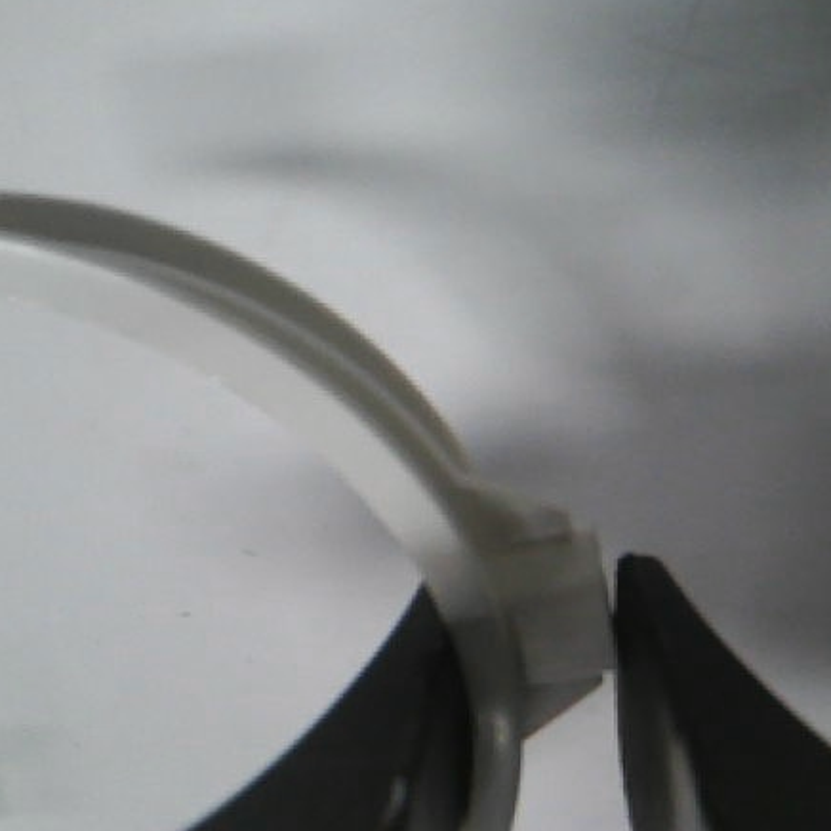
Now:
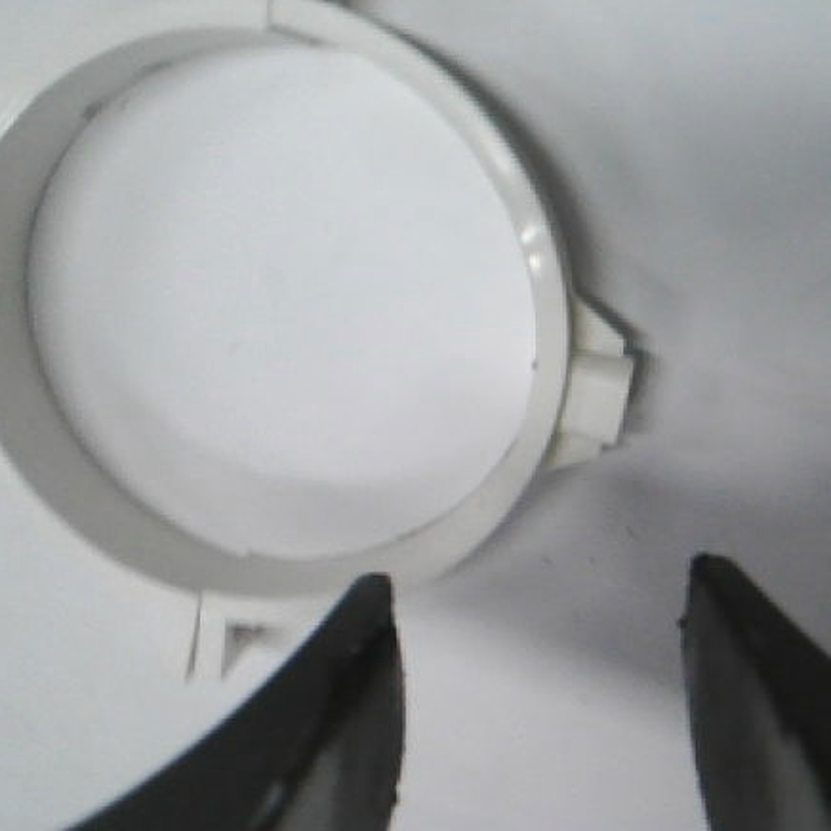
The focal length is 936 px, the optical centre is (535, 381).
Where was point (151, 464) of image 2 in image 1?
out of view
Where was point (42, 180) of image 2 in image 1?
out of view
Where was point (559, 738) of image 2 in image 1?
hidden
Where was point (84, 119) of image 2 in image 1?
out of view
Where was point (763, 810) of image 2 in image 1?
on the gripper
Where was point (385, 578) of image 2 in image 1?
on the gripper
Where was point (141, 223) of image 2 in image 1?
out of view
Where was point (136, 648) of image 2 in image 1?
out of view
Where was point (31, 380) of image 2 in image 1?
out of view
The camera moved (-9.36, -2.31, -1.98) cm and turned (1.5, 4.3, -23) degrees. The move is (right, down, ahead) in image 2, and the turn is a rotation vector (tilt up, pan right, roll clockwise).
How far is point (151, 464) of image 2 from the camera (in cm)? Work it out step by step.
Match in image 1: out of view, so can't triangulate
Estimated depth ≈ 19.8 cm
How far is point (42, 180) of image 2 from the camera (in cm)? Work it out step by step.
Match in image 1: out of view, so can't triangulate
Estimated depth ≈ 18.5 cm
